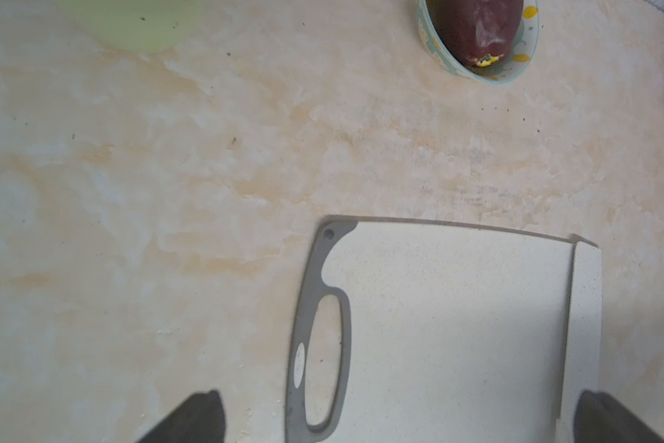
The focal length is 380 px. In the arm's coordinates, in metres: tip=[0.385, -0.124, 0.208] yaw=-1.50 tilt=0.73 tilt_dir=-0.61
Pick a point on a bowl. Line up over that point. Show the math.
Bowl: pixel (530, 23)
Where the gripper would land: (250, 280)
Gap right in the image ≈ 0.219 m
Gap up in the image ≈ 0.197 m
Image right, in the arm's axes = (cos(yaw), sin(yaw)) = (cos(-1.50), sin(-1.50)) = (0.071, -0.997)
Image up, in the arm's axes = (-sin(yaw), cos(yaw)) = (0.997, 0.071)
Move = gap right × image right + gap up × image up = 0.219 × (0.071, -0.997) + 0.197 × (0.997, 0.071) = (0.212, -0.204) m
Goal = tip + move = (0.385, -0.124) + (0.212, -0.204) = (0.597, -0.328) m
Distance to move = √(0.212² + (-0.204)²) = 0.294 m
Already lined up (within 0.02 m)? 0.294 ≥ 0.02, so no
